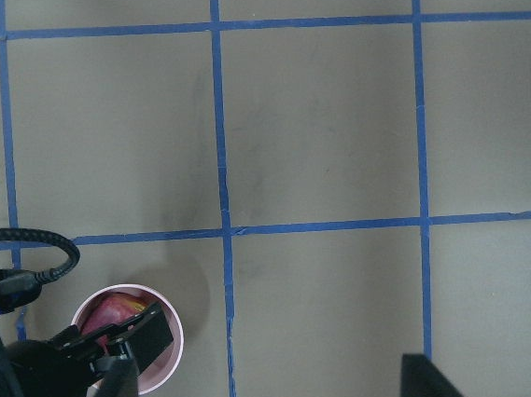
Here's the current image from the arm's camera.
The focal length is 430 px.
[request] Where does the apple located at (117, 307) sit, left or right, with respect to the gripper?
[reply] I'm going with left.
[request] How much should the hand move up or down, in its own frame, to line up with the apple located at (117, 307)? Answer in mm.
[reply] It's 77 mm down.
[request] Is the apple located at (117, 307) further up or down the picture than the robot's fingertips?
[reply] The apple located at (117, 307) is further up in the picture.
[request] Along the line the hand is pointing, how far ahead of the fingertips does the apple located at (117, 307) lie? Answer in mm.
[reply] That'd be 299 mm.
